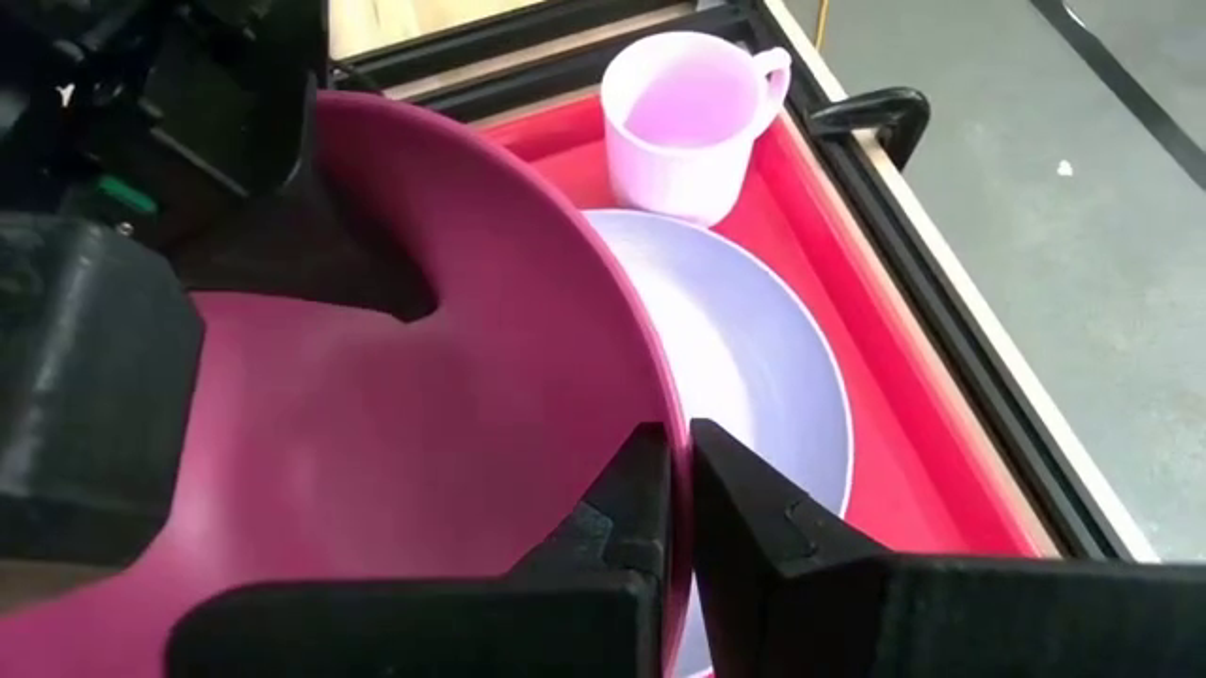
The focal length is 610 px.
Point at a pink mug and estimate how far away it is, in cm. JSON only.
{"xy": [681, 115], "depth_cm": 39.0}
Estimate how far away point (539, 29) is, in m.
0.468
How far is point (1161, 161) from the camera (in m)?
1.572
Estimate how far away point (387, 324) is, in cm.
16.1
